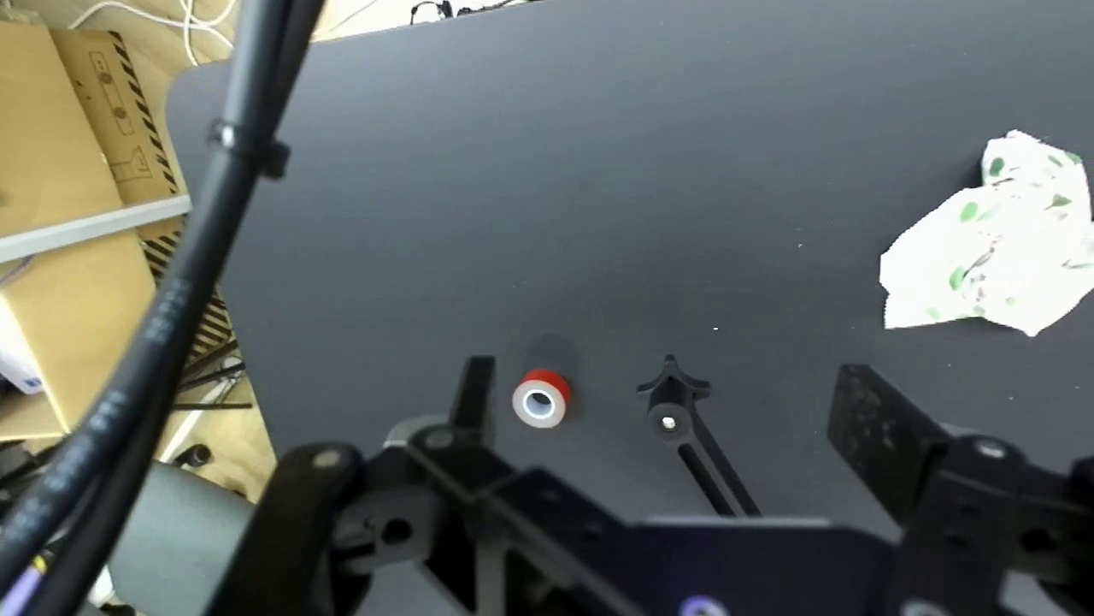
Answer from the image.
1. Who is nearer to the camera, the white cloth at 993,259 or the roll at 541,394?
The white cloth.
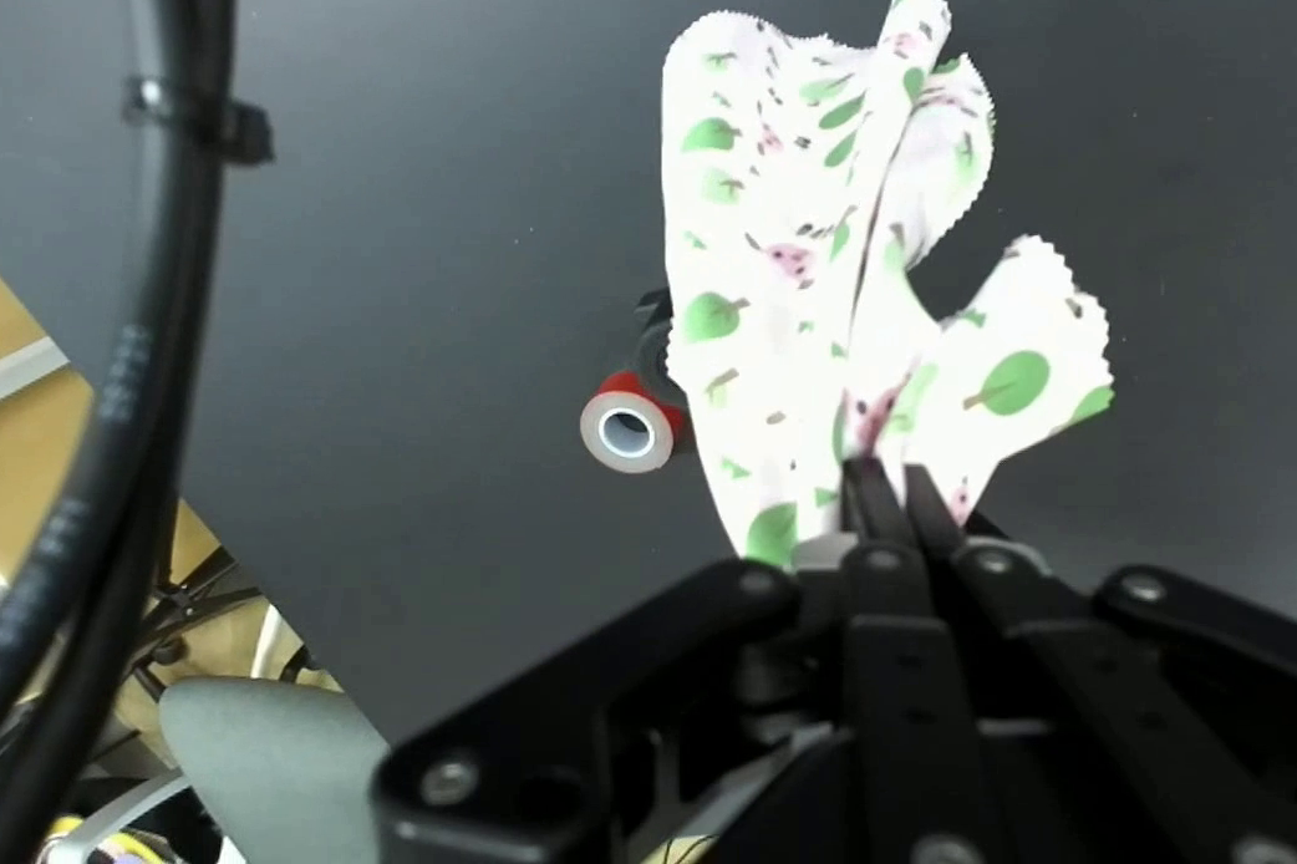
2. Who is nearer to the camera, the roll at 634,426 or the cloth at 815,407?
The cloth.
